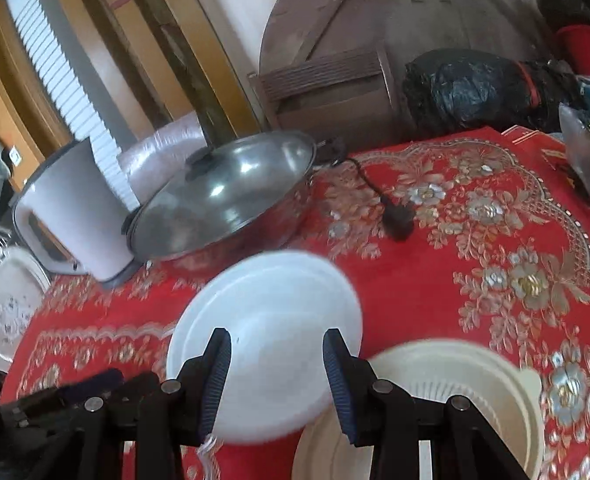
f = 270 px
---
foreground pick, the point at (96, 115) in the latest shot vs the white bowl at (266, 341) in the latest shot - The white bowl at (266, 341) in the latest shot
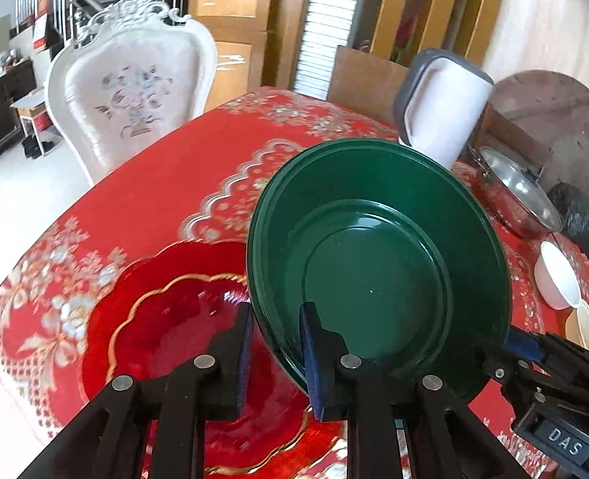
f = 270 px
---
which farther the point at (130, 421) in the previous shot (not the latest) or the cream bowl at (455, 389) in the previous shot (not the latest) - The cream bowl at (455, 389) in the previous shot (not the latest)
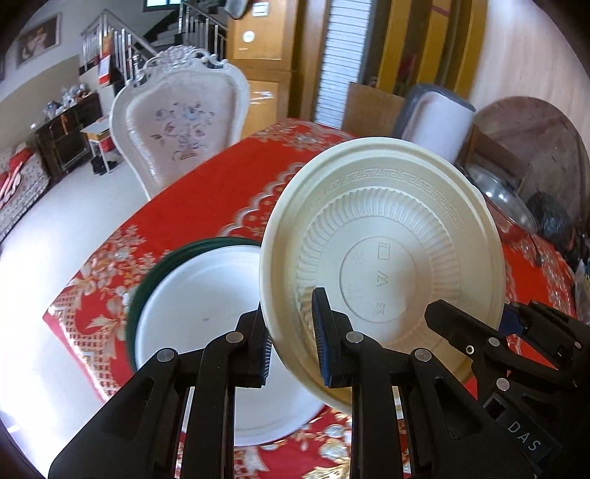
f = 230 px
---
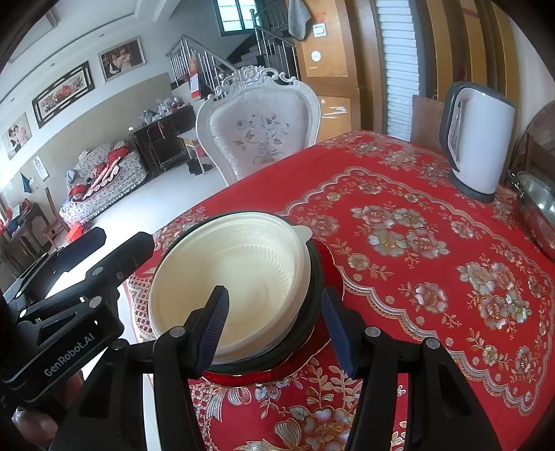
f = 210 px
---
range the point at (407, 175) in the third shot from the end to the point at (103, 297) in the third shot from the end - 25cm
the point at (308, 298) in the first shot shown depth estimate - 21cm
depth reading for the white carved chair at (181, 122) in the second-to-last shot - 61cm
